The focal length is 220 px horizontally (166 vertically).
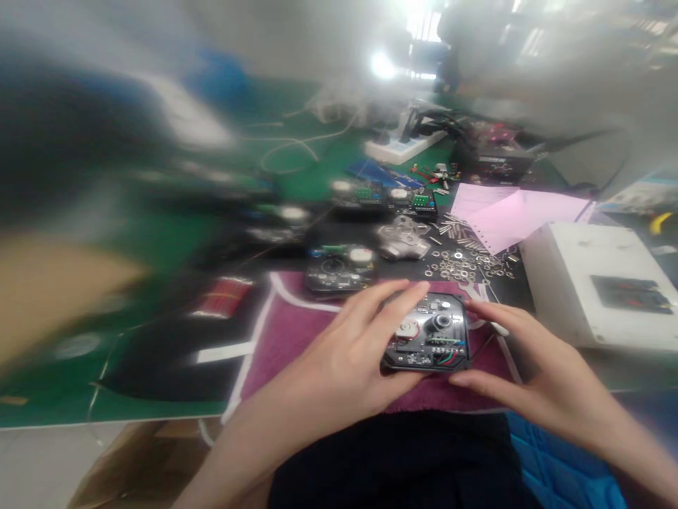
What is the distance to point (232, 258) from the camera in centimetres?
34.0

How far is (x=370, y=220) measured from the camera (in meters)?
0.456

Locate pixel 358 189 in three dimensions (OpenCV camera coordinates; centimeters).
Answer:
(3.0, -12.9, 33.5)

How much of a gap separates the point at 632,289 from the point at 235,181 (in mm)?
534

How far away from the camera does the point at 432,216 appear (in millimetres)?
321

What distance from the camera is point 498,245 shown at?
29.8 cm

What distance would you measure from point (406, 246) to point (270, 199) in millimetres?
217

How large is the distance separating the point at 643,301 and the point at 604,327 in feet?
0.196

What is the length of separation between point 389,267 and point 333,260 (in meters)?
0.089

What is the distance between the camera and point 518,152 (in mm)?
345

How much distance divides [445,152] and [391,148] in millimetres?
214

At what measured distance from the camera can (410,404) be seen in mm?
205

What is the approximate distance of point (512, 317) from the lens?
6.35 inches

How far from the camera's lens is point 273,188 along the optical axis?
383 millimetres

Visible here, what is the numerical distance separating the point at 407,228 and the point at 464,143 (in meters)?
0.328

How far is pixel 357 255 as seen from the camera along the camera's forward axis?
0.255 metres

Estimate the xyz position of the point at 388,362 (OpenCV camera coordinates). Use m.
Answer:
(0.043, 0.124, 0.187)

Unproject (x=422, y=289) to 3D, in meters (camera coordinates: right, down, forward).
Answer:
(0.073, 0.042, 0.185)
